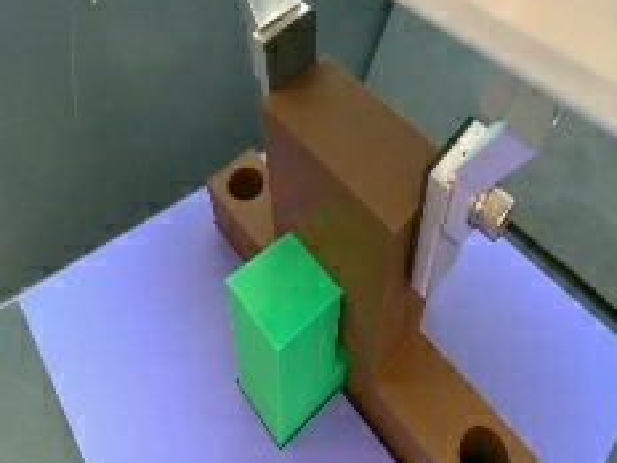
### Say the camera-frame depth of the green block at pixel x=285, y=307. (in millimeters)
146

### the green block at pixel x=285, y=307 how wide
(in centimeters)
4.1

